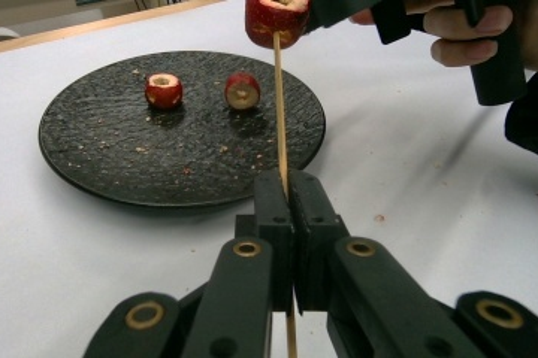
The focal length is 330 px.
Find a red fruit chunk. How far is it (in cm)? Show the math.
Pixel: (241, 84)
Endpoints: (242, 72), (242, 109)
Span in pixels = 109 - 72 = 37 px
Physical span: about 3.0 cm
Depth = focal length * physical span / span in pixels = 330 * 3.0 / 37 = 26.8 cm
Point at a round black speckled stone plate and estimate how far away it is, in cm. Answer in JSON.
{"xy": [180, 158], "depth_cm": 22.5}
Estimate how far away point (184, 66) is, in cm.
31.1
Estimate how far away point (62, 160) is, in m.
0.200
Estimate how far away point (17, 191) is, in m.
0.210
